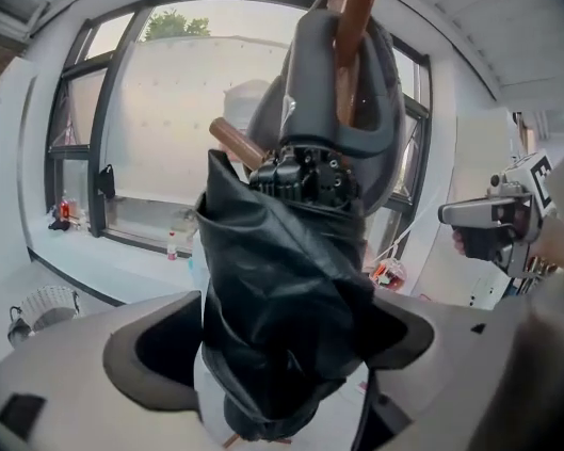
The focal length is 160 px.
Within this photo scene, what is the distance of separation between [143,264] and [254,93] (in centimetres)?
116.9

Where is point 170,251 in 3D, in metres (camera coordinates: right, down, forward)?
(-0.776, 0.190, 0.986)

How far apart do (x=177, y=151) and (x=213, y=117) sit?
33.3 centimetres

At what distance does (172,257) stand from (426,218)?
1.96m

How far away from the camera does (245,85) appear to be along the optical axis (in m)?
0.36

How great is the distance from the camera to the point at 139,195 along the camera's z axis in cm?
94.3

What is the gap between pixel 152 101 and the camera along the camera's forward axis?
2.458ft

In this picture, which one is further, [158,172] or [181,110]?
[158,172]

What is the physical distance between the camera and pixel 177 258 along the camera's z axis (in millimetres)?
1021

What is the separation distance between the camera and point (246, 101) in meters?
0.37

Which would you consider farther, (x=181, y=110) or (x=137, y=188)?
(x=137, y=188)

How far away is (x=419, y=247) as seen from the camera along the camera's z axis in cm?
109.1

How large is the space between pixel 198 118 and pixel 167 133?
243mm

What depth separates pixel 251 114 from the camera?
14.76 inches

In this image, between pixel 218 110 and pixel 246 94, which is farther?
pixel 218 110

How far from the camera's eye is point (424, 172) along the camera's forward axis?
105.9 cm

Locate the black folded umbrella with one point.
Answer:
(280, 290)

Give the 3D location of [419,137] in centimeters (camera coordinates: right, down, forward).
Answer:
(120.2, -74.3, 102.4)

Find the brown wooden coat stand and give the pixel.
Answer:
(354, 15)
